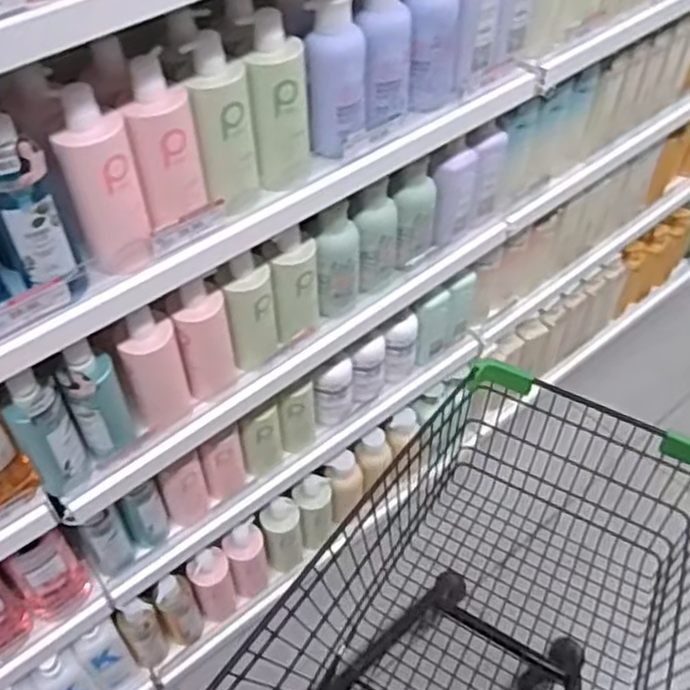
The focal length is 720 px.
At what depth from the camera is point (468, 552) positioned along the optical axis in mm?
1229

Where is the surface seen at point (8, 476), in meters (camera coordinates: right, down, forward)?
(-0.444, 0.169, 0.908)

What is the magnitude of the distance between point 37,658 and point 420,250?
2.983ft

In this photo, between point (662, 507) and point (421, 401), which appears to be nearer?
point (662, 507)

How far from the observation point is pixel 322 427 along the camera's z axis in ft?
4.46

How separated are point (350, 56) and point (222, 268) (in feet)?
1.05

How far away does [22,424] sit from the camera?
0.84 metres

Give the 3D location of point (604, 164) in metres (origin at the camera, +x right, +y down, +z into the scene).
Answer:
(0.505, -0.367, 1.468)

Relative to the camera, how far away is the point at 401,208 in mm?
1131

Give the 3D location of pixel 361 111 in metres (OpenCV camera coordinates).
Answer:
(0.017, -0.307, 0.918)

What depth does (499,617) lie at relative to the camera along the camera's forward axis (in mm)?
1177

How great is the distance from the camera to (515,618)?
1.17m

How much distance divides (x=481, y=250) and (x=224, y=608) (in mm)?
850

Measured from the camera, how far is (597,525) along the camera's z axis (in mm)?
1206

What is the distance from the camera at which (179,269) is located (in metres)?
0.84

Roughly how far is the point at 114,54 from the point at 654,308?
1740 mm

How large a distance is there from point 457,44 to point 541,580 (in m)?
0.82

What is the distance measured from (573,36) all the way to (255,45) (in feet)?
1.92

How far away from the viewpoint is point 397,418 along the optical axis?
4.943ft
